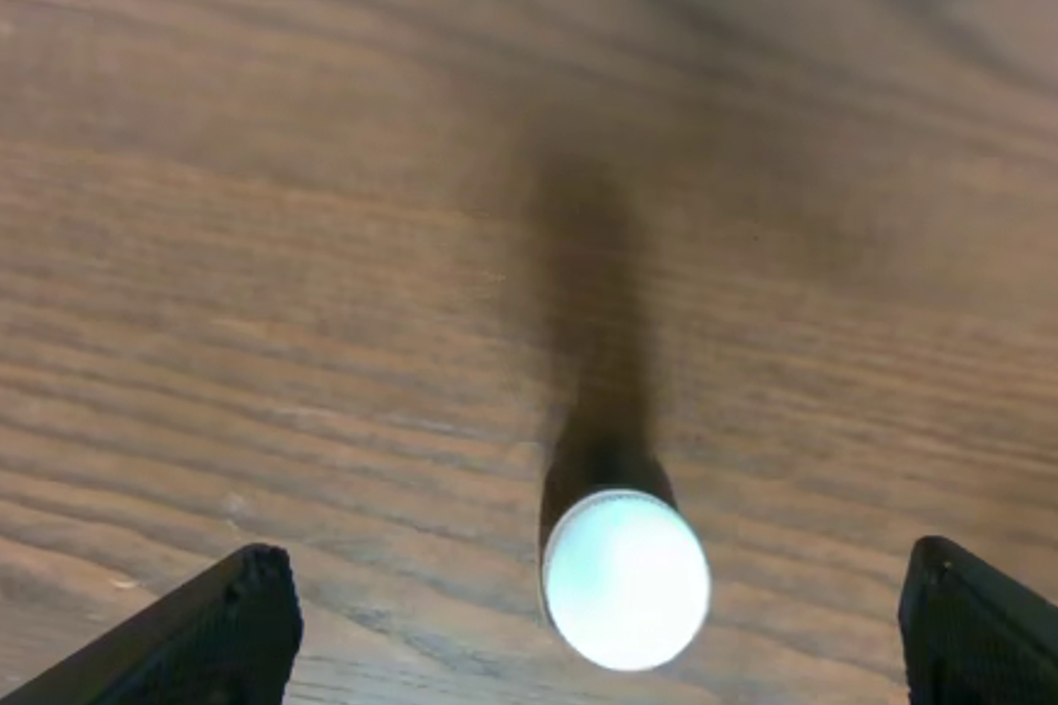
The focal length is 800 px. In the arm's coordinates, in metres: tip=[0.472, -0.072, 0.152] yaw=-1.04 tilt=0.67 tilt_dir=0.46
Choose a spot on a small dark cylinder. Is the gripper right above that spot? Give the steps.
Small dark cylinder: at (624, 578)
Going straight down, the gripper lands at: (558, 545)
Error right in the picture ≈ 0.012 m
Error up in the picture ≈ -0.006 m
Picture right, in the arm's axes = (cos(yaw), sin(yaw)) = (cos(-1.04), sin(-1.04)) = (0.506, -0.862)
Picture up, in the arm's axes = (-sin(yaw), cos(yaw)) = (0.862, 0.506)
Move = error right · picture right + error up · picture up = 0.012 · (0.506, -0.862) + (-0.006) · (0.862, 0.506) = (0.001, -0.013) m
Goal = tip + move = (0.472, -0.072) + (0.001, -0.013) = (0.473, -0.085) m
Distance to move = √(0.001² + (-0.013)²) = 0.013 m
Lined up (within 0.02 m)? 0.013 < 0.02, so yes
